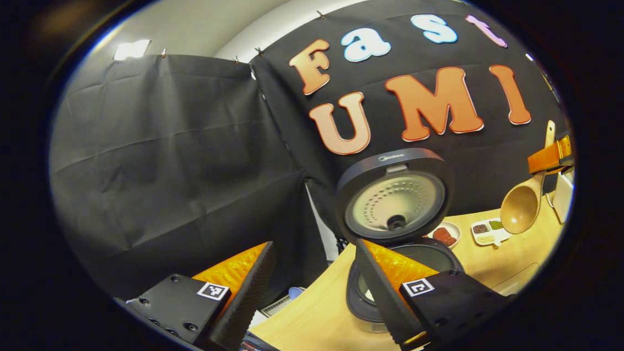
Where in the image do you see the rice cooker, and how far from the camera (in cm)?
(429, 255), 29.4 cm

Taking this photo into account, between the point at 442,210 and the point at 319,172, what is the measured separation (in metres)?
0.813

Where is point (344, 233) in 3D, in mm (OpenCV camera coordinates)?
(71, 145, 363)

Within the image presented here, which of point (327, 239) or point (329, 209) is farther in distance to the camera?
point (327, 239)

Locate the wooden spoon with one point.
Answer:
(520,206)

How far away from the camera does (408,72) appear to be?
0.502m

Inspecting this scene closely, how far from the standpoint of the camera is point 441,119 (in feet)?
1.615

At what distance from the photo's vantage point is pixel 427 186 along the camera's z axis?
0.262 metres

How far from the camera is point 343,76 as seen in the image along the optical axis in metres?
0.690

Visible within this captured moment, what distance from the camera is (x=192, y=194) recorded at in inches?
21.52

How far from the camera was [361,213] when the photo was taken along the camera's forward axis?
1.096ft

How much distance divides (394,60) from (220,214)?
3.334ft

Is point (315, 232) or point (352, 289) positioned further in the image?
point (315, 232)

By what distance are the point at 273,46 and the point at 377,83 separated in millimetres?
794

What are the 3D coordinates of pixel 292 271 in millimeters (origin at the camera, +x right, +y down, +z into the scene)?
(-127, 717, 992)

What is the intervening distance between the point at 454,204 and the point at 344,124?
2.159 feet

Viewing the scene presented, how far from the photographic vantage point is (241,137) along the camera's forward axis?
32.20 inches

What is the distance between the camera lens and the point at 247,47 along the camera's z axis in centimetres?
103.5

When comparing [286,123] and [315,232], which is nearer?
[286,123]
